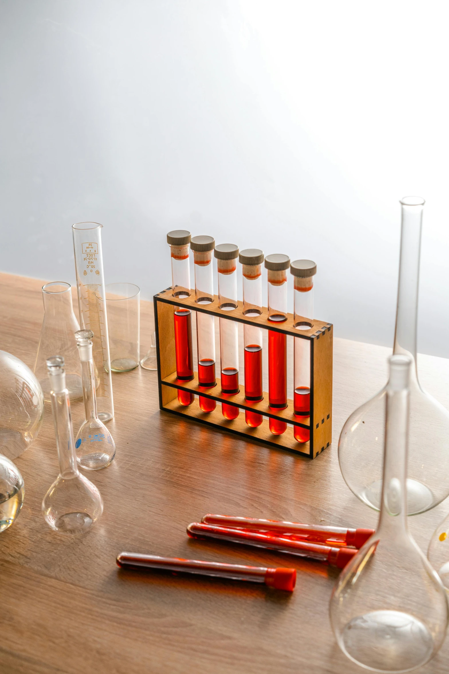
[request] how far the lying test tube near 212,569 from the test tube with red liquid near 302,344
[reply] 21.8 centimeters.
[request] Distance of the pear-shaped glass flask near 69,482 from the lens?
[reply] 85.5 centimeters.
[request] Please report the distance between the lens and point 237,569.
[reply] 80.9 centimeters.
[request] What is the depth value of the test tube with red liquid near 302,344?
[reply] 92.8 centimeters.
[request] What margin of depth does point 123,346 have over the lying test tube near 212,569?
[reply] 29.2 centimeters.
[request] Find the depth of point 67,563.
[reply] 83.1 centimeters.
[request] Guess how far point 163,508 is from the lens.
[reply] 88.6 centimeters.
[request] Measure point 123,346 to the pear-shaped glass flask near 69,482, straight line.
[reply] 27.0 centimeters.
